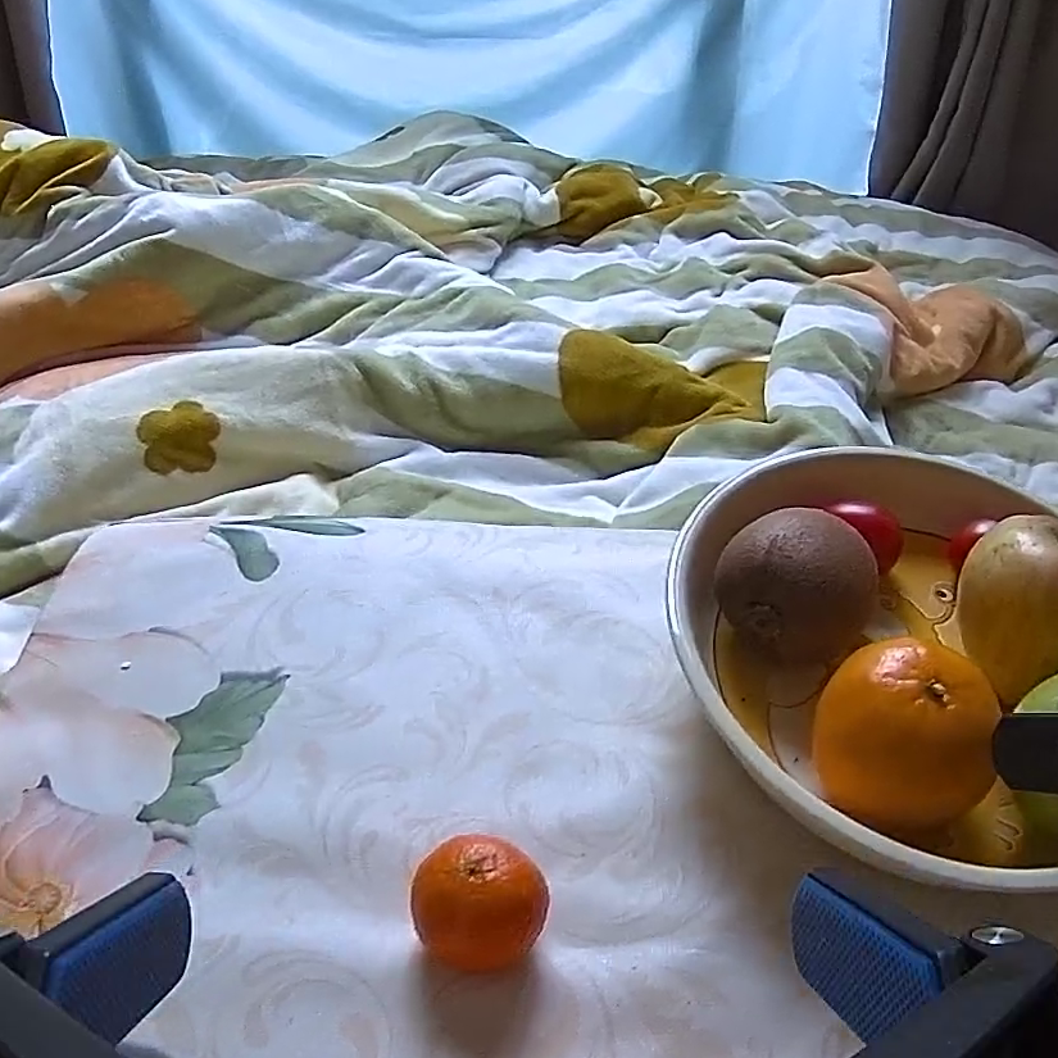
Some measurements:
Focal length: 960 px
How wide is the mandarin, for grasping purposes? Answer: 3.6 centimeters
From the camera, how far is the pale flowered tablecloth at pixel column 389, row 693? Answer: 31.5 centimeters
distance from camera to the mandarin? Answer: 23.5 centimeters
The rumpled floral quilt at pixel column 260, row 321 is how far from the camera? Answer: 82.5 centimeters
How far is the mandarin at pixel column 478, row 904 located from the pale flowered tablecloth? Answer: 9.9 centimeters
